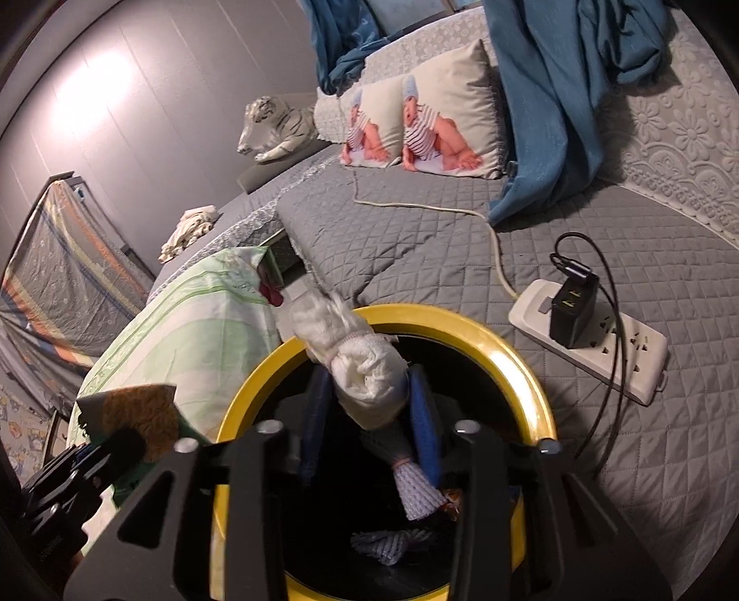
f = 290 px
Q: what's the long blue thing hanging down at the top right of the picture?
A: It's a blue curtain.
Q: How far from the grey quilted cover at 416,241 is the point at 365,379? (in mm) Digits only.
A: 450
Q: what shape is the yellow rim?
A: round, like a ring
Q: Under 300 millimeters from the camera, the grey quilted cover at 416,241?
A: no
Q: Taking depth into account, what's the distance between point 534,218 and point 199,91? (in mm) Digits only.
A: 2444
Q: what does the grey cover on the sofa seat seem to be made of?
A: It looks like quilted fabric.
